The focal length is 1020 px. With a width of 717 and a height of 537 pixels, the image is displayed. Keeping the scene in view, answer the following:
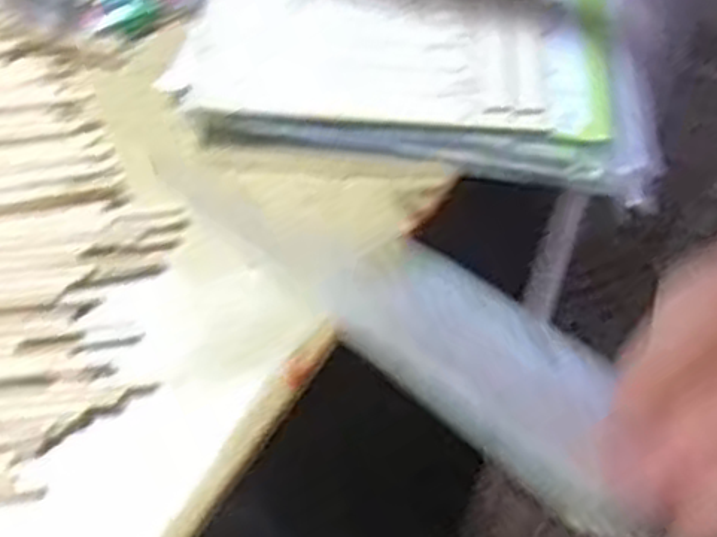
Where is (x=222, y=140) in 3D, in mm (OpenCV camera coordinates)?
(-67, -63, 507)

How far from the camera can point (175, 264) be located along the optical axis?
1.552 ft

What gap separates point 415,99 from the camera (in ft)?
1.695

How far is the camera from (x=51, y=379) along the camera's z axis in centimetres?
43.3

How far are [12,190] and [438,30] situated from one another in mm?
233

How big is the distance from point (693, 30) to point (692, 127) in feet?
0.285

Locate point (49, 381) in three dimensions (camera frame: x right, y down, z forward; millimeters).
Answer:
(-130, 48, 432)

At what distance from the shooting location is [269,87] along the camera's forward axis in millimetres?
520

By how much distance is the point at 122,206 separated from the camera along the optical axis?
1.614 feet

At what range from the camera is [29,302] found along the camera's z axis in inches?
17.77

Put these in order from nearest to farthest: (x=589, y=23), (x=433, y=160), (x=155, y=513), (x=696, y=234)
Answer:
(x=155, y=513) < (x=433, y=160) < (x=589, y=23) < (x=696, y=234)

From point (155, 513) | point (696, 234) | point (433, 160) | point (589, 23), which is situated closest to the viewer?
point (155, 513)

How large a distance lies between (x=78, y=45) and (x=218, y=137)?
11.2 cm

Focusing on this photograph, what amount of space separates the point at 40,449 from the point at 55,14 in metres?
0.256

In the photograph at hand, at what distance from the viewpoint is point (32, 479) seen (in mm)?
411

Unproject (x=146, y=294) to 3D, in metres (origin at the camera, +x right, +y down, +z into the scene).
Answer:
(-0.095, 0.012, 0.462)

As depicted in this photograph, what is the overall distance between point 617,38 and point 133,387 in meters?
0.328

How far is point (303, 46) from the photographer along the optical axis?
0.536 meters

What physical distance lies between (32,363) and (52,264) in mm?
50

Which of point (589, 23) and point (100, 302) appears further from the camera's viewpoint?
point (589, 23)

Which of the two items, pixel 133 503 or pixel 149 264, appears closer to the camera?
pixel 133 503

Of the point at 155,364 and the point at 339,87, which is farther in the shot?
the point at 339,87

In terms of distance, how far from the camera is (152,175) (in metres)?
0.499
